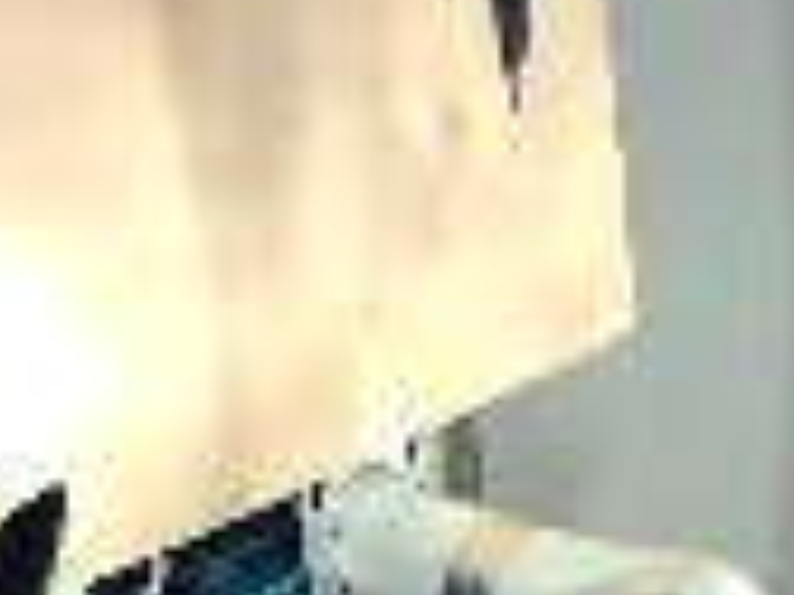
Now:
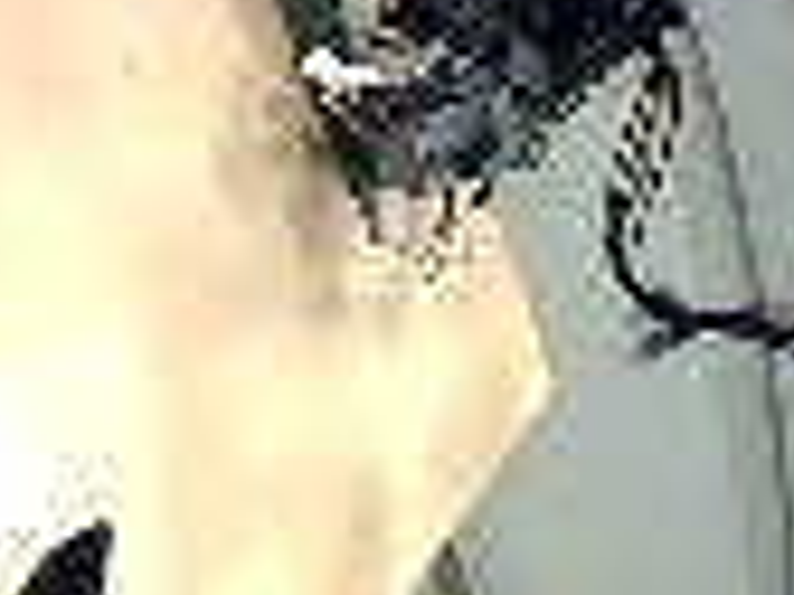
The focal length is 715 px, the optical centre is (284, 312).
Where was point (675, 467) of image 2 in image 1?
[719, 510]
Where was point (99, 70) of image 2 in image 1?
out of view
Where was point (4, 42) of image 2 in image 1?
out of view
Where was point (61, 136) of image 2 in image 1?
out of view
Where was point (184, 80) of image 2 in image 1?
out of view
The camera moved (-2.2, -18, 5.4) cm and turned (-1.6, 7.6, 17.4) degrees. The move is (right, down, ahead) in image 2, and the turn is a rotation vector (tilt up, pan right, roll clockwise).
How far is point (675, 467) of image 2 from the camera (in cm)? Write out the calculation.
Match in image 1: (719, 510)
Lens distortion: too large to triangulate
Depth by eye: about 114.7 cm
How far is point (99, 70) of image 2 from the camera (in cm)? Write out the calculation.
Match in image 1: out of view, so can't triangulate
Depth by eye: about 38.5 cm
